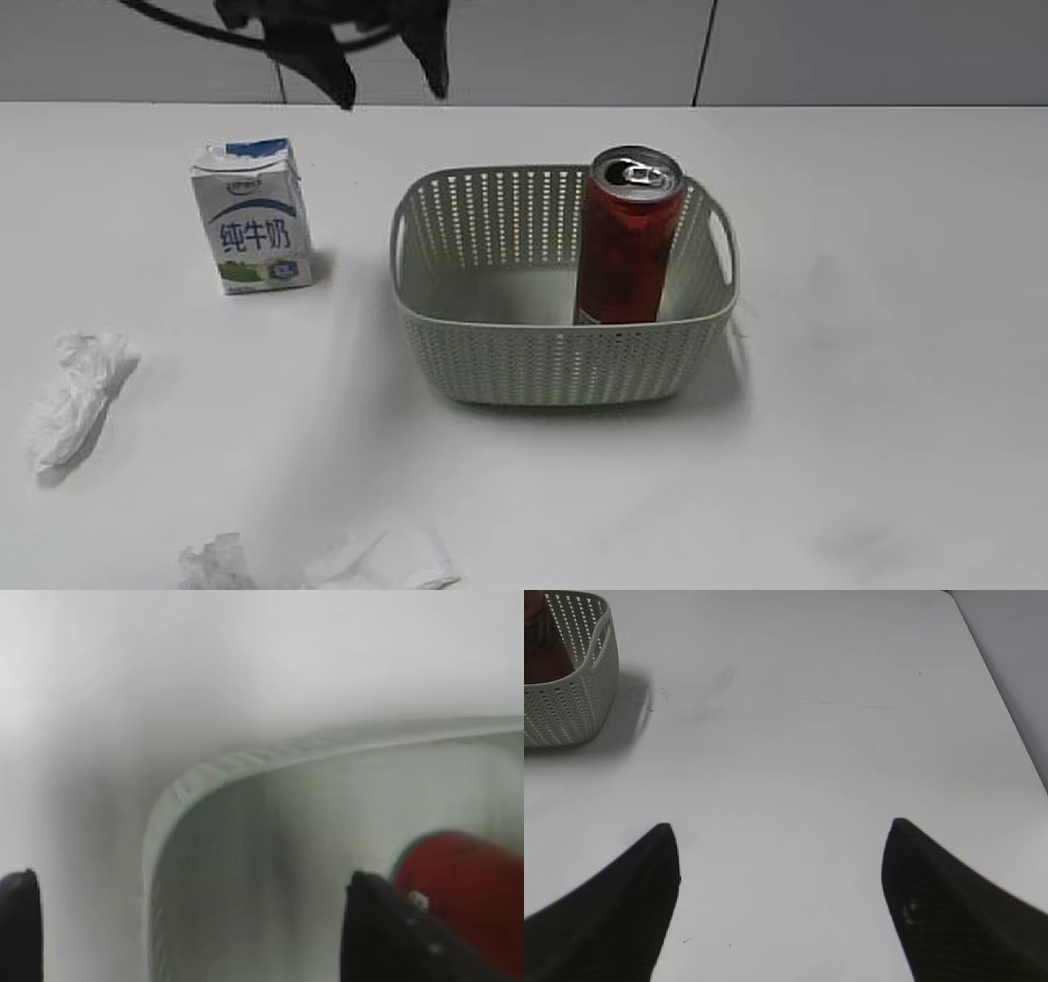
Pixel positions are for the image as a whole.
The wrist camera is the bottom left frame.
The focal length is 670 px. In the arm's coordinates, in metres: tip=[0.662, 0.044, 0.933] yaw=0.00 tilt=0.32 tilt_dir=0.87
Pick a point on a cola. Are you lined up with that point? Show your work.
Cola: at (508, 902)
Where the gripper would land: (104, 774)
Gap right in the picture ≈ 0.128 m
Gap up in the picture ≈ -0.033 m
Picture right, in the arm's axes = (cos(yaw), sin(yaw)) = (cos(0.00), sin(0.00)) = (1.000, 0.000)
Picture up, in the arm's axes = (-sin(yaw), cos(yaw)) = (0.000, 1.000)
Move = gap right × picture right + gap up × picture up = 0.128 × (1.000, 0.000) + (-0.033) × (0.000, 1.000) = (0.128, -0.033) m
Goal = tip + move = (0.662, 0.044) + (0.128, -0.033) = (0.790, 0.011) m
Length of the move = √(0.128² + (-0.033)²) = 0.132 m
Lined up (within 0.02 m)? 0.132 ≥ 0.02, so no
